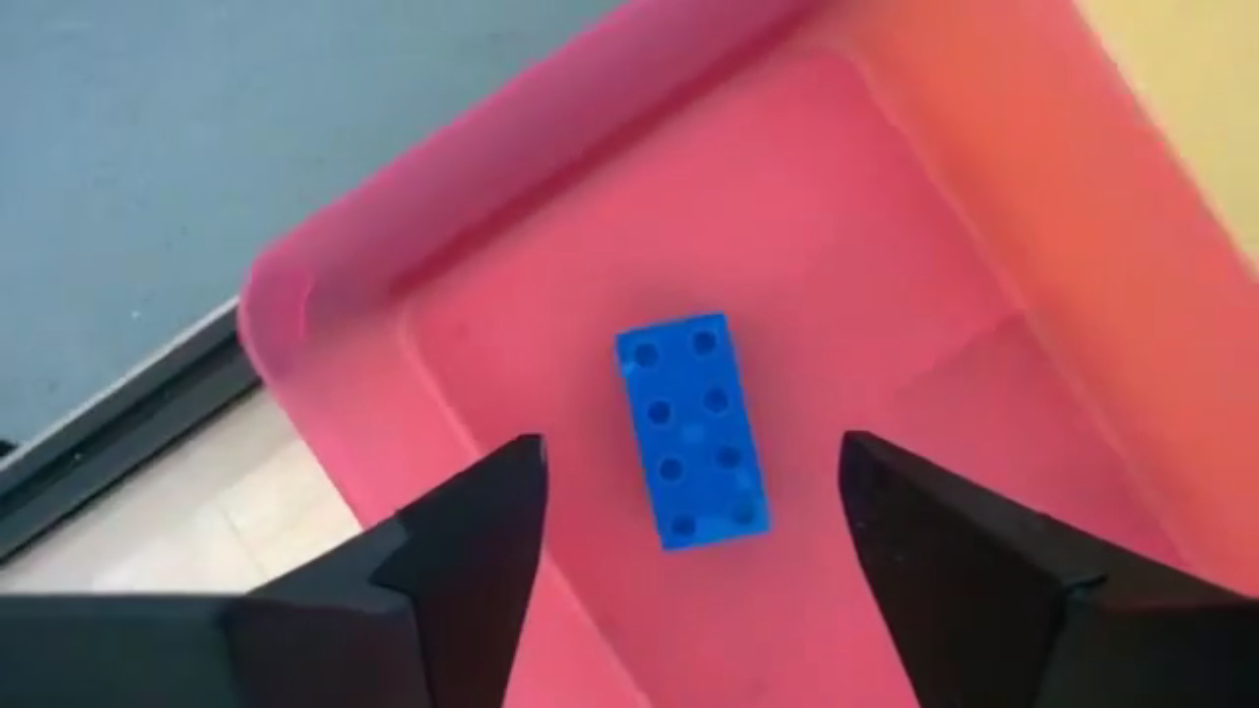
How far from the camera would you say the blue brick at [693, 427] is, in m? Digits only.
0.172
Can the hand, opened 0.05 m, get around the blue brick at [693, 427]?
yes
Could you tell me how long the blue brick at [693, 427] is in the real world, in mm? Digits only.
61
